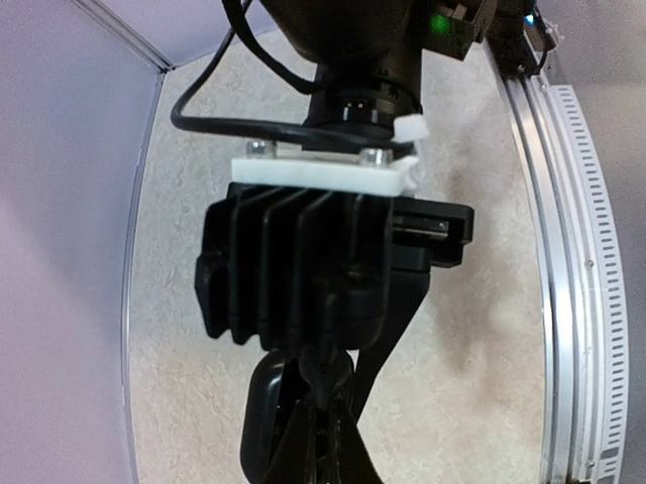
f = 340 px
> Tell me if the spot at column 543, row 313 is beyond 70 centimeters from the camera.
no
